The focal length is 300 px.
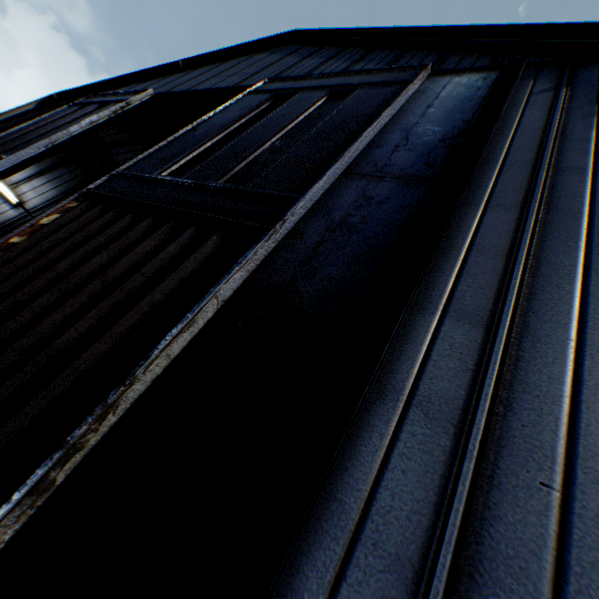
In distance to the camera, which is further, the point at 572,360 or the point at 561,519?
the point at 572,360

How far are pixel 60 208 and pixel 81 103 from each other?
11.0 meters

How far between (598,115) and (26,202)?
77.1 feet

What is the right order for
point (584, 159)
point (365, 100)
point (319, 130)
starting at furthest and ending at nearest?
point (365, 100)
point (319, 130)
point (584, 159)

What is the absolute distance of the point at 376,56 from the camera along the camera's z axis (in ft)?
29.0

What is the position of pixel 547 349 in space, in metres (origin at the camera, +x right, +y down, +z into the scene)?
(1.83, 0.37, 2.21)

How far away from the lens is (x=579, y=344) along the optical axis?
2189 mm

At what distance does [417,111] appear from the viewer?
5.52m

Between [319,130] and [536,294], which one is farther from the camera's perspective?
[319,130]

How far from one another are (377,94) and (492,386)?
20.6 feet

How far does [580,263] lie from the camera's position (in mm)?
2652

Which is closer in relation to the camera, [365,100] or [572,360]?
[572,360]

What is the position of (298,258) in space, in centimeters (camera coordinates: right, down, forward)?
(-2, -47, 344)

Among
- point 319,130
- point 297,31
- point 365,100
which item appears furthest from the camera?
point 297,31

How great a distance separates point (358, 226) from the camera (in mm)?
3604

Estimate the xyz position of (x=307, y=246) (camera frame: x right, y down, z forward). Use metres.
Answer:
(0.09, -0.63, 3.55)

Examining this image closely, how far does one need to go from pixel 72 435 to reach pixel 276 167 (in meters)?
4.28

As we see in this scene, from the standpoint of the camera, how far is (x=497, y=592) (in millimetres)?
1481

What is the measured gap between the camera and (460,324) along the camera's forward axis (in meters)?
2.50

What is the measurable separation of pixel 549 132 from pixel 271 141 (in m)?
4.39

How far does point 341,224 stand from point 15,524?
388cm

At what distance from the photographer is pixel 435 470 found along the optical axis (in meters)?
1.87

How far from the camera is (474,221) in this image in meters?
3.29
